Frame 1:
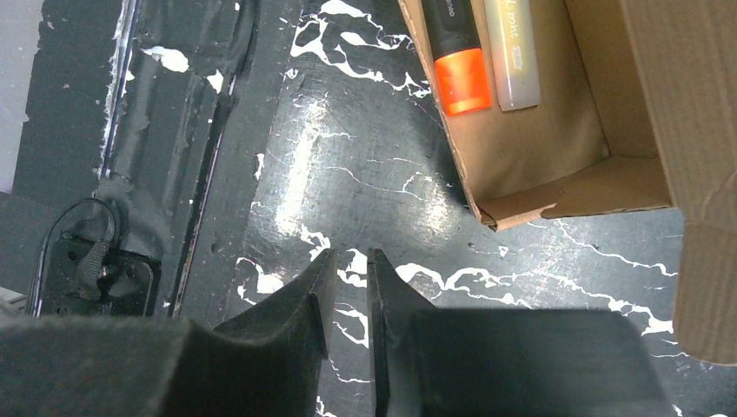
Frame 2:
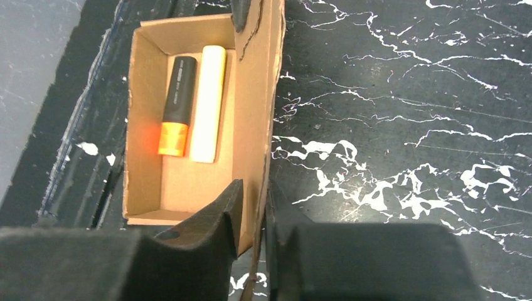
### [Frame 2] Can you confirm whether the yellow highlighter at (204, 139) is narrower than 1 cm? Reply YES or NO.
NO

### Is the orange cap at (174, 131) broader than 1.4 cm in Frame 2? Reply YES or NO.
YES

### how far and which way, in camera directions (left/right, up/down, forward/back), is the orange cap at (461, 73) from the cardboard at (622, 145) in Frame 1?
9.0 cm to the left, then 4.0 cm up, then 0.0 cm forward

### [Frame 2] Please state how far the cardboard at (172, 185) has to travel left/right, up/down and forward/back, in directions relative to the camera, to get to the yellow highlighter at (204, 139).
3.5 cm to the right, then 4.6 cm up, then 1.2 cm back

